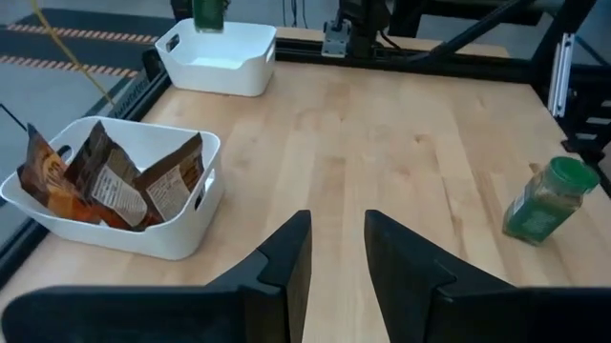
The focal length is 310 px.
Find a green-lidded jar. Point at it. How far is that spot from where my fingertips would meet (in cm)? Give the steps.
Where the fingertips would meet: pixel (336, 229), depth ≈ 11.0 cm
Green-lidded jar: pixel (550, 199), depth ≈ 32.6 cm
Ahead = object depth − fingertip depth = 32.6 − 11.0 = 21.6 cm
Right of the fingertips ≈ 24.8 cm
Down from the fingertips ≈ 0.7 cm
Total distance = √(ahead² + right² + down²) = √(21.6² + 24.8² + 0.7²) = 32.9 cm
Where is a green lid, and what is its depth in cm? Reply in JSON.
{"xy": [571, 176], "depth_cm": 31.0}
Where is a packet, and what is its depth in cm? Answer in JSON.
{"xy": [166, 182], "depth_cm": 29.5}
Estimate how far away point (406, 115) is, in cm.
55.1
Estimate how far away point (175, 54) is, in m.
0.595
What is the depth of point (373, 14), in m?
0.594
